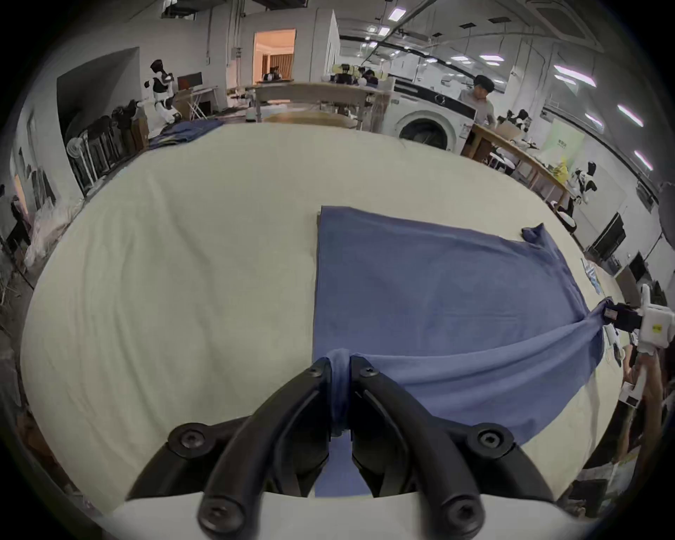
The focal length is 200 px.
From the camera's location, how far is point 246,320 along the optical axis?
0.165 meters

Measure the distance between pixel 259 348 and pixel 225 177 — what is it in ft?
1.072

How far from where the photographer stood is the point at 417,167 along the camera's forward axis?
1.514 feet

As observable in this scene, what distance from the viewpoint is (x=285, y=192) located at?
296 millimetres

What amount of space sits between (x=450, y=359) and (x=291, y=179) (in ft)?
1.151

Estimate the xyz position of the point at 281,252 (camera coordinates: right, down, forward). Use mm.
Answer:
(-63, -21, 219)

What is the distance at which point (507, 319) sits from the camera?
183mm

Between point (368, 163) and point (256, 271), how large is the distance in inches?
14.40

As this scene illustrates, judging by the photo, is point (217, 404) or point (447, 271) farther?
point (447, 271)

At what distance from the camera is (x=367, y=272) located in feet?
0.661

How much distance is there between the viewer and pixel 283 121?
45.64 inches

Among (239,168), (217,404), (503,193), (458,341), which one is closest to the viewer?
(217,404)

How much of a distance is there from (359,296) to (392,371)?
7.4cm

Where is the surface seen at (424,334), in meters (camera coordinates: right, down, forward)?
(0.080, 0.059, 0.167)

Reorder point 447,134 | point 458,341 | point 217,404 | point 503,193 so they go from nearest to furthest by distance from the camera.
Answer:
point 217,404 → point 458,341 → point 503,193 → point 447,134

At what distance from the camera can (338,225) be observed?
0.798 ft

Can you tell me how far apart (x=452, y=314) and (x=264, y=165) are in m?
0.410

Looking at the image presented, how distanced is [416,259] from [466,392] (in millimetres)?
151

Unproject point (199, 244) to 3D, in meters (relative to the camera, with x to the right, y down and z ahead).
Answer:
(-0.171, -0.033, 0.209)

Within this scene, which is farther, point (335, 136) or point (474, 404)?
point (335, 136)

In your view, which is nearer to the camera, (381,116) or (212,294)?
(212,294)

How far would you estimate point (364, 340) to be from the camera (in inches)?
6.25

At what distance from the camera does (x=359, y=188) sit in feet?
1.088
